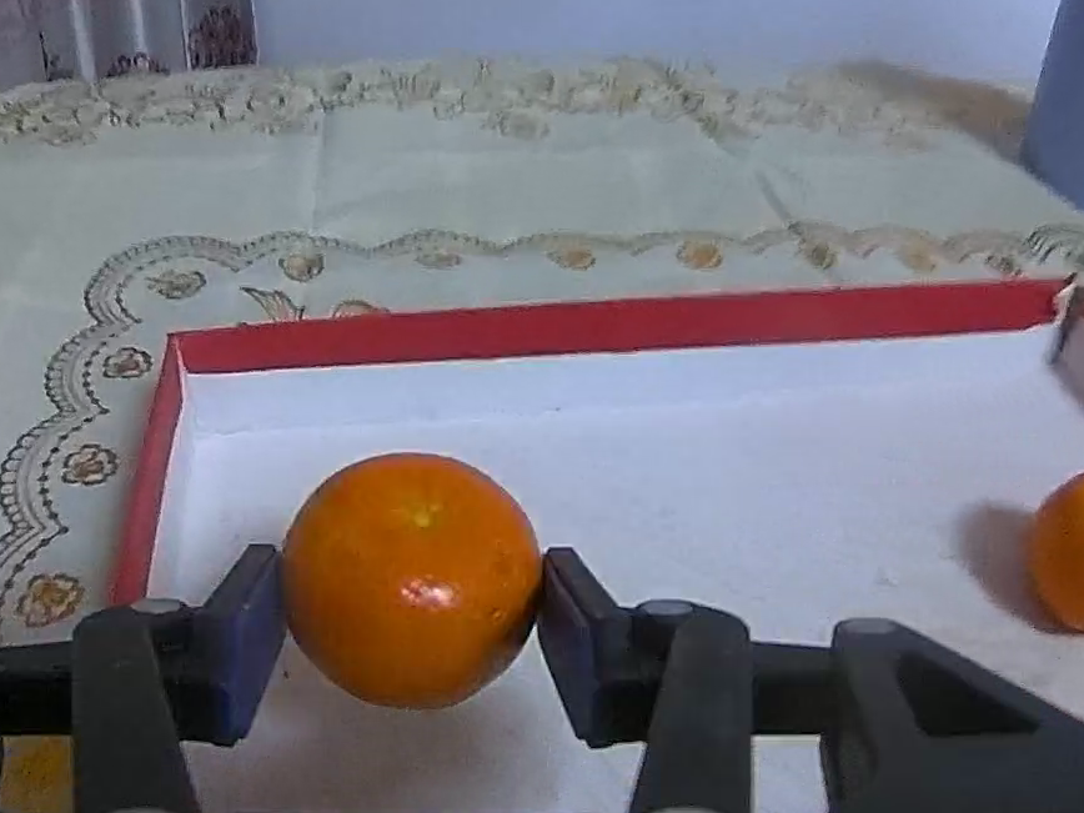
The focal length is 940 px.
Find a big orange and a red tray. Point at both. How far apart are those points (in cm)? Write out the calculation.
Big orange: pixel (415, 580), depth ≈ 13.0 cm
Red tray: pixel (603, 309), depth ≈ 26.0 cm
Offset in the image plane ≈ 6.8 cm
Depth offset = 26.0 − 13.0 = 13.0 cm
Total distance = √(offset in the image plane² + depth offset²) = √(6.8² + 13.0²) = 14.7 cm
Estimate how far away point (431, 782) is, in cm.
17.3
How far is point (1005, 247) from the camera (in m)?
0.371
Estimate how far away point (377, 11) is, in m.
1.138
